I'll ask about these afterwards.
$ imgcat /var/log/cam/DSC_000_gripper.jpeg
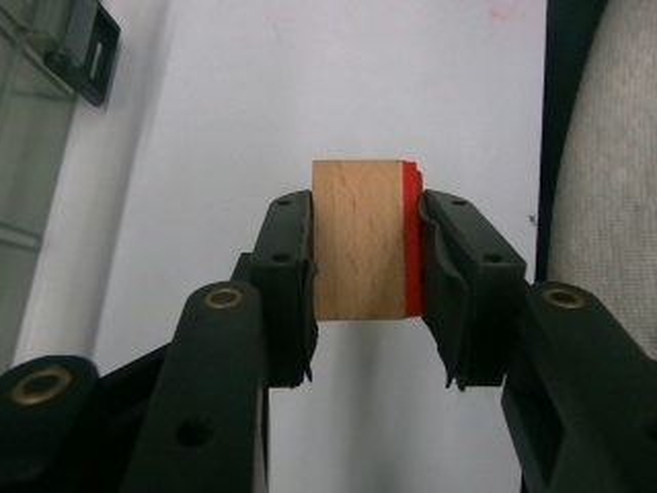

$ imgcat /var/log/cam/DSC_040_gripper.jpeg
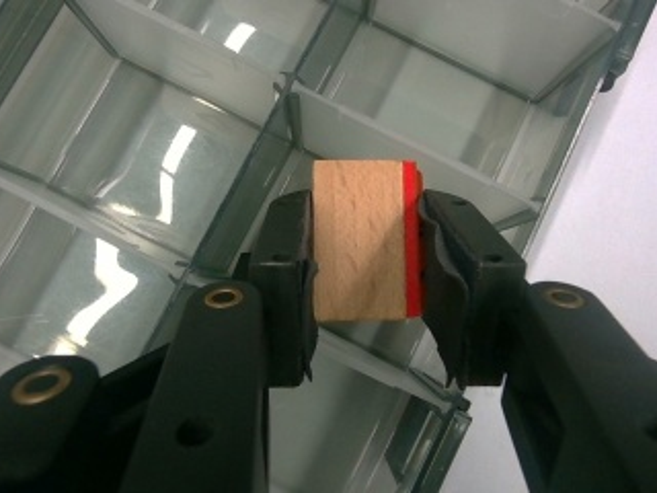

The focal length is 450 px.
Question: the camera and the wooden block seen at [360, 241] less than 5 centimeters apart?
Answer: No.

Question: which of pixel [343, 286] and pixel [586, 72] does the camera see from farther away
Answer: pixel [586, 72]

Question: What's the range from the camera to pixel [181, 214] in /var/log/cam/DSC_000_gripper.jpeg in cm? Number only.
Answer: 14.0

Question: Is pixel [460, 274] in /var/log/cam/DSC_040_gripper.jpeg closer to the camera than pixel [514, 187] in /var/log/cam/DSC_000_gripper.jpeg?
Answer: Yes.

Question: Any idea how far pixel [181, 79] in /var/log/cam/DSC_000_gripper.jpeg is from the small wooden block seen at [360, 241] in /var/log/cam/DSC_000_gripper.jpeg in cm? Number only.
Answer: 9.6

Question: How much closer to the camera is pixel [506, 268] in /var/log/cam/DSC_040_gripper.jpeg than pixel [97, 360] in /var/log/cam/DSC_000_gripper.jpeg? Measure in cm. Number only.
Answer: 6.1

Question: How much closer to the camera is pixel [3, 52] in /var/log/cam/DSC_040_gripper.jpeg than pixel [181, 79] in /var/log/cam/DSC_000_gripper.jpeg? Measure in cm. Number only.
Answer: 4.4

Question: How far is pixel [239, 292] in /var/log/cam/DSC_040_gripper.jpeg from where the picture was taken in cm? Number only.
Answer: 7.3

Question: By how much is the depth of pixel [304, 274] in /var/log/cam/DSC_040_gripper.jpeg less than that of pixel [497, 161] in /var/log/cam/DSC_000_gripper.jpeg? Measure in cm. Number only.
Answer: 6.8

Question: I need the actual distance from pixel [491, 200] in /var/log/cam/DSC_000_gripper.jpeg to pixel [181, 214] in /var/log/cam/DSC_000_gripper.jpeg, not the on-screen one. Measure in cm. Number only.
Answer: 9.9

